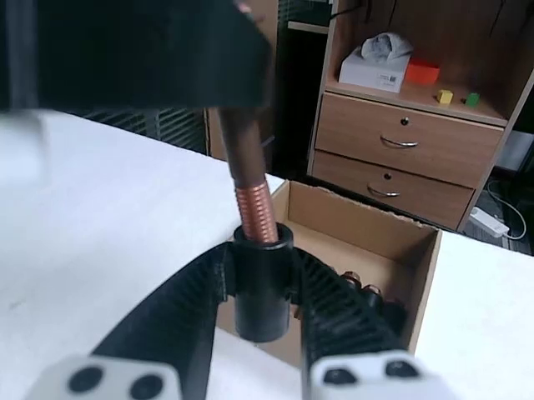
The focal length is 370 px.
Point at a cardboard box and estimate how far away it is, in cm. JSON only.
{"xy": [360, 71], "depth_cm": 114.1}
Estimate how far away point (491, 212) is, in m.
1.696
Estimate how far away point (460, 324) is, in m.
0.320
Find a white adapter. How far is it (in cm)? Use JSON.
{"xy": [479, 217], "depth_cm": 165.2}
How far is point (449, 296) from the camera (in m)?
0.346
